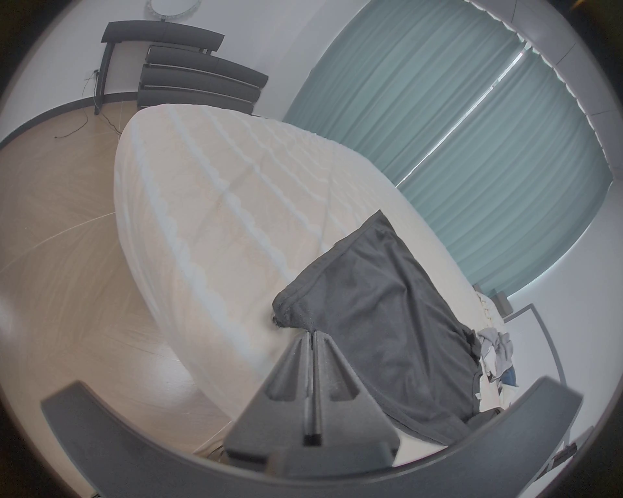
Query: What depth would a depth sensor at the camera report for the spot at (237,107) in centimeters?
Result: The spot at (237,107) sits about 135.1 cm away.
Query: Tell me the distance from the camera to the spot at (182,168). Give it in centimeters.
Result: Close to 16.0 cm.
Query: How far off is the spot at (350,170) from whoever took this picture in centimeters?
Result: 58.3 cm, roughly.
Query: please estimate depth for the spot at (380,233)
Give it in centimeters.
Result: 33.7 cm.
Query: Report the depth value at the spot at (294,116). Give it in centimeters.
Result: 176.0 cm.
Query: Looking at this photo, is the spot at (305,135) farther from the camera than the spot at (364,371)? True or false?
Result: true
